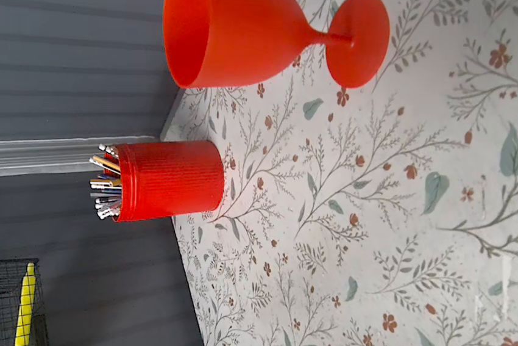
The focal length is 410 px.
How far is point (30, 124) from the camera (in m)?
0.74
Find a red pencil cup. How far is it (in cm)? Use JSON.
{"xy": [172, 173], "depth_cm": 57.4}
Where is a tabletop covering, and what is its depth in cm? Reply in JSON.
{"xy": [517, 257], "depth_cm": 27.1}
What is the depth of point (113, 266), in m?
0.79
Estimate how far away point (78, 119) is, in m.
0.77
